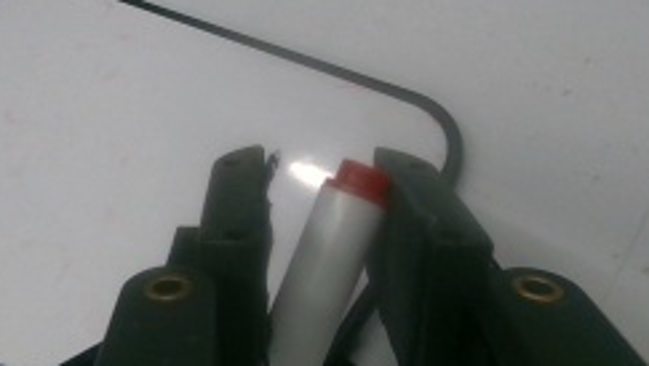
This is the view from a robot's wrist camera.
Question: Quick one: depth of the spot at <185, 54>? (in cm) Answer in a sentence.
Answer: I'd say 18.1 centimeters.

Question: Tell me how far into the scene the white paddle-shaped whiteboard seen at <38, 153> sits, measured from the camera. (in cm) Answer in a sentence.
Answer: Its depth is about 17.2 centimeters.

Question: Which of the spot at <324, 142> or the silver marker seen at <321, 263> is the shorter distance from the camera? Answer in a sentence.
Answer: The silver marker seen at <321, 263> is closest.

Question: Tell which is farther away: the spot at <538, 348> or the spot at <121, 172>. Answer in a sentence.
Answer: The spot at <121, 172>, it's more distant.

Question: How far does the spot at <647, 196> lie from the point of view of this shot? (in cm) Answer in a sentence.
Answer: I'd estimate 12.9 centimeters.

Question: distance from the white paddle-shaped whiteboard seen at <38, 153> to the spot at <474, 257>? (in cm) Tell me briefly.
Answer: Around 14.5 centimeters.

